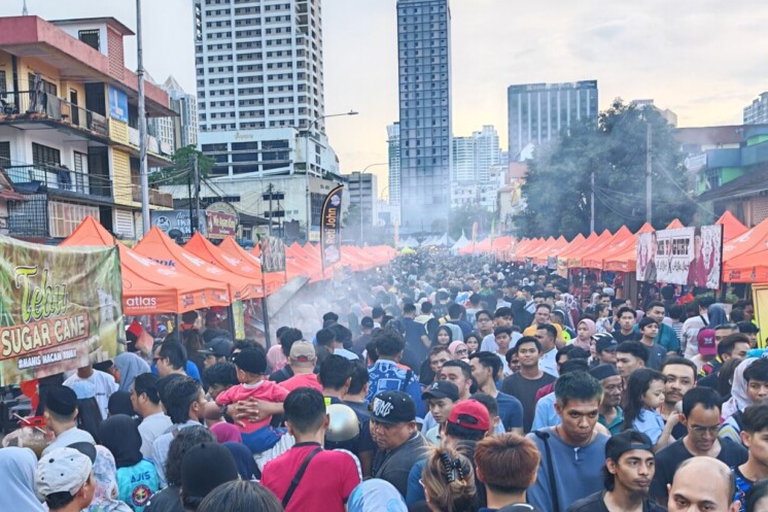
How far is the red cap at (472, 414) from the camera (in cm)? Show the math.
Edge pixels: (448, 415), (491, 424)
True size ≈ 17.6 cm
Size in the image = √((491 - 448)² + (424 - 415)²) = 44 px
Focal length ≈ 860 px
Depth = focal length × true size / size in the image = 860 × 17.6 / 44 = 344.0 cm
